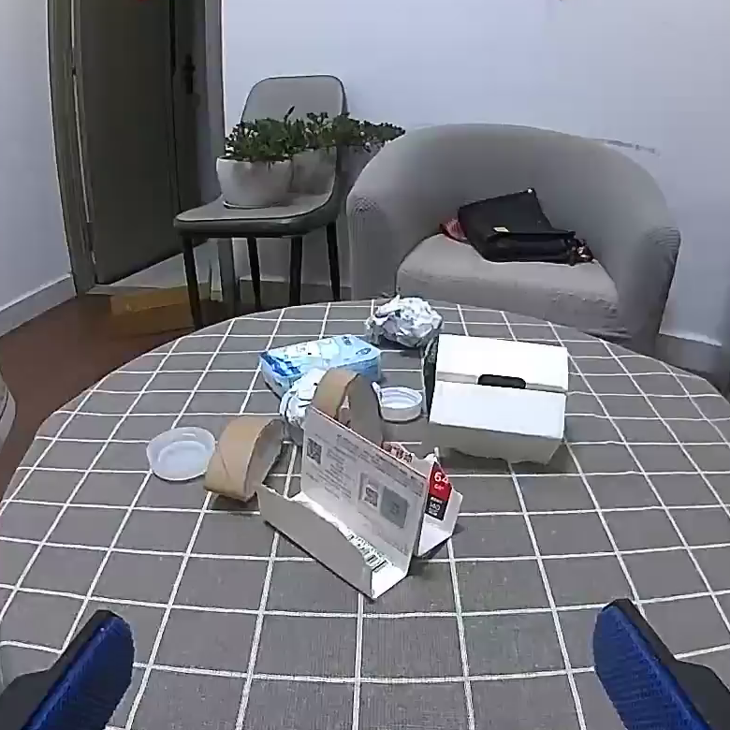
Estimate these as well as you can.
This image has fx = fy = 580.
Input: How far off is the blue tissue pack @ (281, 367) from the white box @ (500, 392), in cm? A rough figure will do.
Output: The distance of the white box @ (500, 392) from the blue tissue pack @ (281, 367) is about 16cm.
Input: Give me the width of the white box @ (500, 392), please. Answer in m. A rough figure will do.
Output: The physical width of the white box @ (500, 392) comes out to 0.07m.
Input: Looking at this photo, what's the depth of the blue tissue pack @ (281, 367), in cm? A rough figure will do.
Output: Relative to the camera, the blue tissue pack @ (281, 367) sits at a depth of 39cm.
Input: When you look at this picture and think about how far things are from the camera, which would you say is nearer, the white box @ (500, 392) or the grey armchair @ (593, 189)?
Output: Of the white box @ (500, 392) and the grey armchair @ (593, 189), the one in front from the camera's view is the white box.
